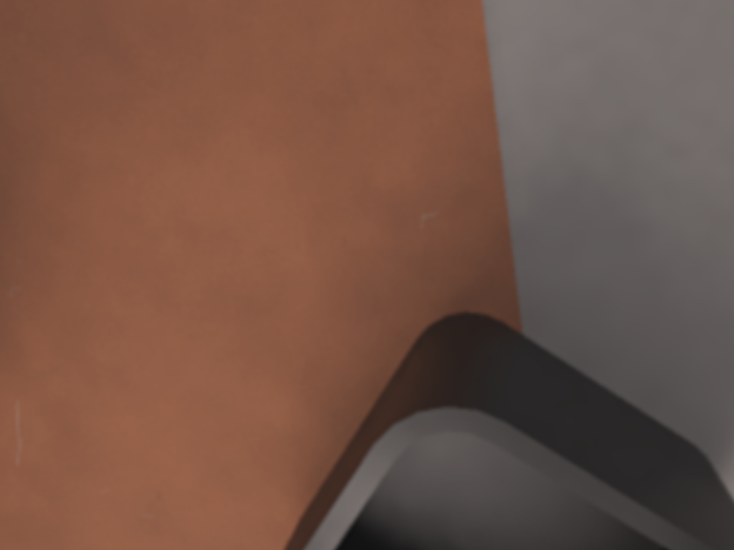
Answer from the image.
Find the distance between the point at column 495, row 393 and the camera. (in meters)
0.124 meters.
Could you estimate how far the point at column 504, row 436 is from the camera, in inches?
4.5 inches.
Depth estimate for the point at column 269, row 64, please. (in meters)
0.174 meters.
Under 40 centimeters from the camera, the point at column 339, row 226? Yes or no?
Yes.
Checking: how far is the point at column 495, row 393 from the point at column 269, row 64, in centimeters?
9.8 centimeters.
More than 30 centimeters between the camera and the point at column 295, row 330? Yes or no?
No.
